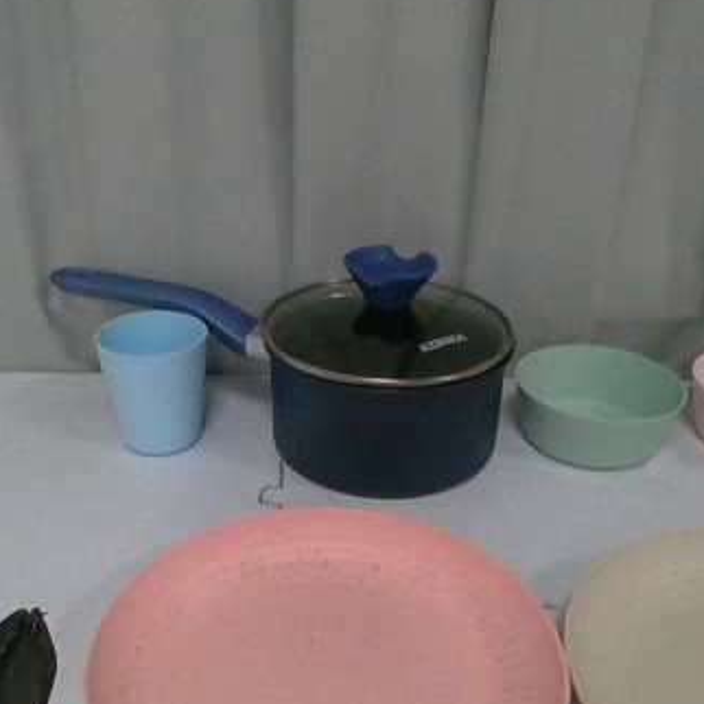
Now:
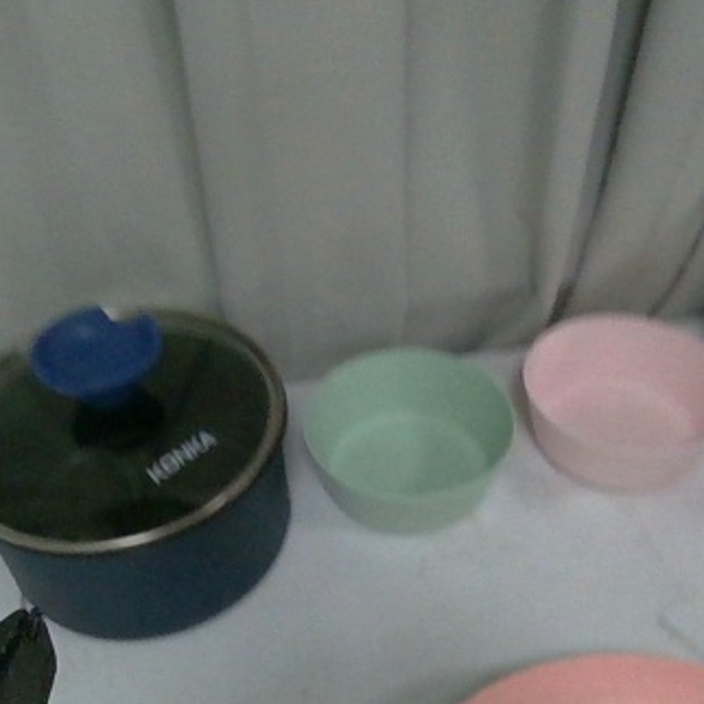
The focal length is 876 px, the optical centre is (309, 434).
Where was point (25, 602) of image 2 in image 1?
[282, 466]
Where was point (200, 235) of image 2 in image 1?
[461, 223]
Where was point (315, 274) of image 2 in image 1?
[538, 271]
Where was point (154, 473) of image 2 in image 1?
[420, 346]
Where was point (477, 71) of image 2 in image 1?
[683, 130]
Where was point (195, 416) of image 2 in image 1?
[449, 329]
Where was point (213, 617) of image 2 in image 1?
[431, 493]
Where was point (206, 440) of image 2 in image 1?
[459, 339]
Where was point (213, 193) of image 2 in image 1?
[480, 188]
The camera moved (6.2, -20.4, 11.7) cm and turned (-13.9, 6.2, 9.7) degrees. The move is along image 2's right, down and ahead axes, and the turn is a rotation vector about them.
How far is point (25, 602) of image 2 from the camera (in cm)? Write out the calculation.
Same point in image 1: (282, 466)
Lens distortion: small
With the camera's turn undone = (282, 466) rotated by (13.9, -6.2, -9.7) degrees = (172, 264)
Parallax in y = 264 - 602 = -338 px
Pixels from centre = 264 - 434 = -170 px
Depth = (focal length * move down - pixels from centre * move ahead) / parallax = (876 * (-20.4) - (-170) * 11.7) / (-338) = (-17870.4 - (-1989)) / (-338) = -15881.4 / (-338) = 47.0 cm
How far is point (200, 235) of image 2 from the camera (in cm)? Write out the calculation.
Same point in image 1: (461, 223)
Lens distortion: small
With the camera's turn undone = (461, 223) rotated by (13.9, -6.2, -9.7) degrees = (315, -33)
Parallax in y = -33 - 235 = -268 px
Pixels from centre = -33 - 434 = -467 px
Depth = (focal length * move down - pixels from centre * move ahead) / parallax = (876 * (-20.4) - (-467) * 11.7) / (-268) = (-17870.4 - (-5463.9)) / (-268) = -12406.5 / (-268) = 46.3 cm
